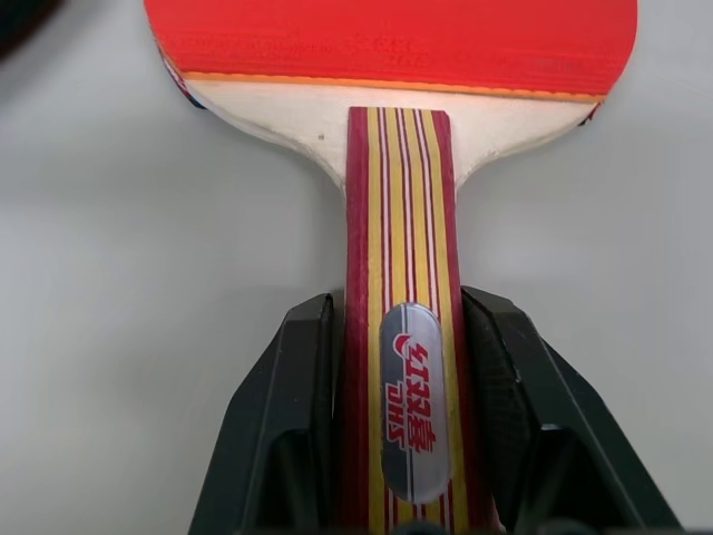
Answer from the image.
### Check whether the distance from the camera to the spot at pixel x=413, y=503 exceeds 11 centimeters.
No.

### Any idea how far the spot at pixel x=264, y=392 is from the spot at pixel x=540, y=378?
As the crow flies, the spot at pixel x=264, y=392 to the spot at pixel x=540, y=378 is 4.0 centimeters.

### Give me the range from the camera to the spot at pixel x=540, y=378.
From where the picture was taken, the spot at pixel x=540, y=378 is about 6.3 centimeters away.

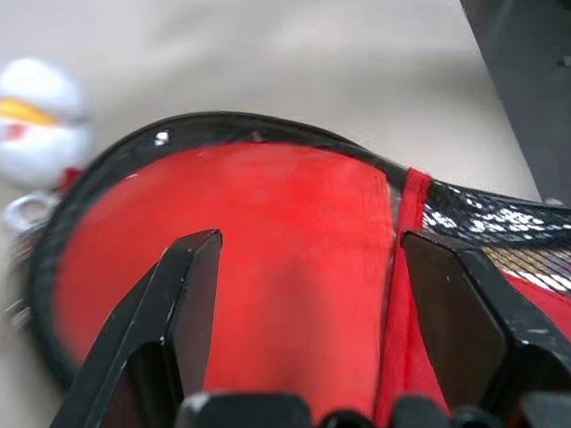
### Check whether the distance from the camera to the spot at pixel x=161, y=136 exceeds 40 centimeters.
No.

### Any idea how far the spot at pixel x=362, y=174 is from the spot at pixel x=422, y=227?
As the crow flies, the spot at pixel x=362, y=174 to the spot at pixel x=422, y=227 is 3.8 centimeters.

### Give me the range from the camera to the spot at pixel x=499, y=316.
From where the picture was taken, the spot at pixel x=499, y=316 is about 6.3 centimeters away.

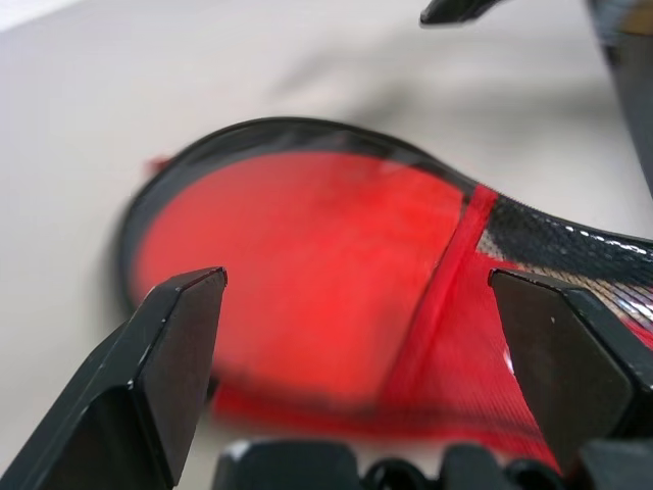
### Check whether the distance from the camera to the spot at pixel x=182, y=326 exceeds 5 centimeters.
Yes.

### Any idea how far the spot at pixel x=517, y=321 is from the spot at pixel x=181, y=358?
As the crow flies, the spot at pixel x=517, y=321 to the spot at pixel x=181, y=358 is 7.2 centimeters.

### Give me the range from the camera to the spot at pixel x=517, y=321.
From where the picture was taken, the spot at pixel x=517, y=321 is about 9.1 centimeters away.

